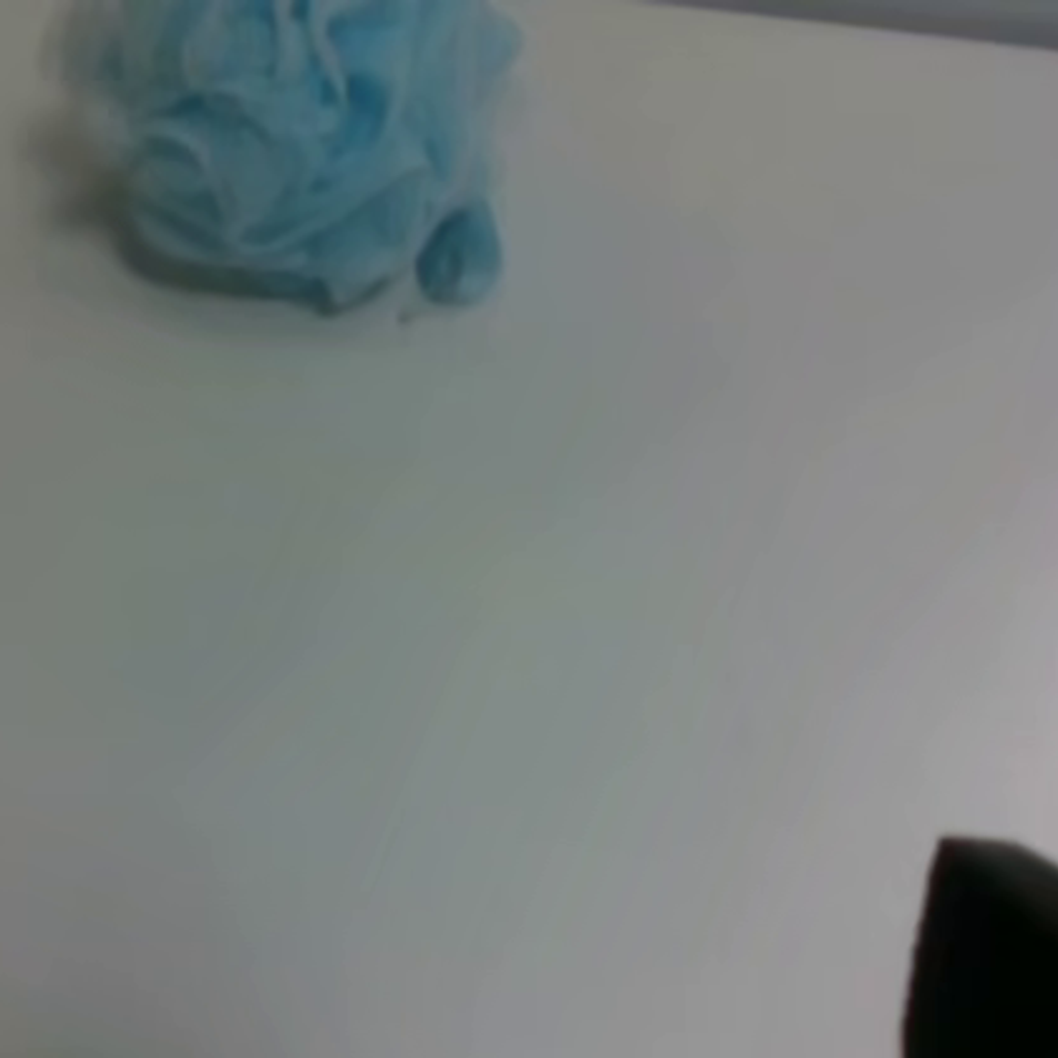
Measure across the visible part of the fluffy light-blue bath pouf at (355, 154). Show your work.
Actual size ≈ 12.1 cm
Edge pixels: (117, 154), (487, 154)
Size in pixels = 487 − 117 = 370 px
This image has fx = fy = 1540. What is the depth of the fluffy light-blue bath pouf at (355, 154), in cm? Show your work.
Distance from the camera = focal length × actual size / size in pixels = 1540 × 12.1 / 370 = 50.4 cm
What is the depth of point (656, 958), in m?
0.390
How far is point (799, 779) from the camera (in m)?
0.419
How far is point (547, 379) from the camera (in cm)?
50.8
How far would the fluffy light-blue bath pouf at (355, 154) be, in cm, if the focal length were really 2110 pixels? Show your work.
Distance from the camera = focal length × actual size / size in pixels = 2110 × 12.1 / 370 = 69.0 cm
